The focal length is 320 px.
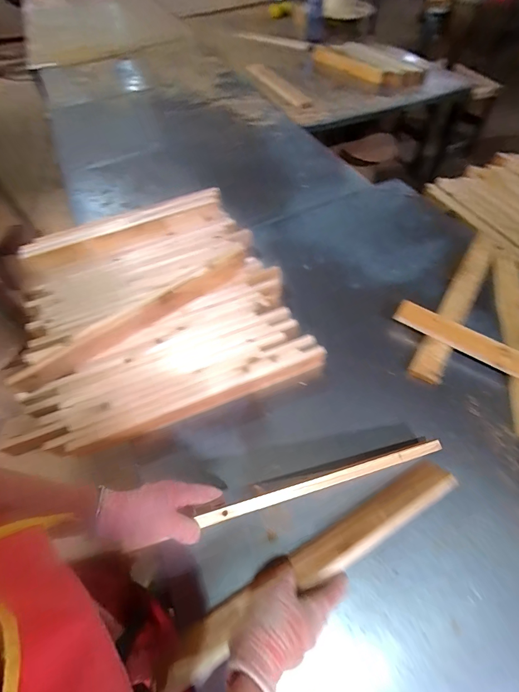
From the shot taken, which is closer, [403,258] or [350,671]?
[350,671]

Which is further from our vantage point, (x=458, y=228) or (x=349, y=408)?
(x=458, y=228)

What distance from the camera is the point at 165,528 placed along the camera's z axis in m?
0.413

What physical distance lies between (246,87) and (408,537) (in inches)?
69.98

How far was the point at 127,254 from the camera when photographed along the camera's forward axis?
2.795 feet

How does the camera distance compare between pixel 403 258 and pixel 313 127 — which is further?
pixel 313 127

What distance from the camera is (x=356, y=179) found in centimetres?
106.6

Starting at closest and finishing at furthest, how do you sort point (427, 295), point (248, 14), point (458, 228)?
1. point (427, 295)
2. point (458, 228)
3. point (248, 14)

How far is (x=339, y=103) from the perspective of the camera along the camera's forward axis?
1362mm

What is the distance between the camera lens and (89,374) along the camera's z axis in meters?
0.647

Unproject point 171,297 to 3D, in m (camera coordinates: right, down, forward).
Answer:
(-0.191, -0.106, 0.698)

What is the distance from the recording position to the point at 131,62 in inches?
70.91

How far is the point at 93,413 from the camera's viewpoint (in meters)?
0.603

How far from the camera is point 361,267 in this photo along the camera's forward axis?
2.747ft

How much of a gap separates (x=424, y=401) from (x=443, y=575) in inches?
11.03

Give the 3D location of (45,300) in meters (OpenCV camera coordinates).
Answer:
(-0.515, -0.109, 0.771)

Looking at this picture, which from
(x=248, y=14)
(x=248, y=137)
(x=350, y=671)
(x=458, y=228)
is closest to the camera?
(x=350, y=671)

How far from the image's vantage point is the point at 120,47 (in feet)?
6.128

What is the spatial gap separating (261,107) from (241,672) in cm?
164.8

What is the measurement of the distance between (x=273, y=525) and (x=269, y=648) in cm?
18.8

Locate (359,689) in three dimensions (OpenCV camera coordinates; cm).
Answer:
(13.5, 46.4, 43.3)

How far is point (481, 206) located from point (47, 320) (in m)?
1.262

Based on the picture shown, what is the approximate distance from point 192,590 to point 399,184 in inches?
46.75
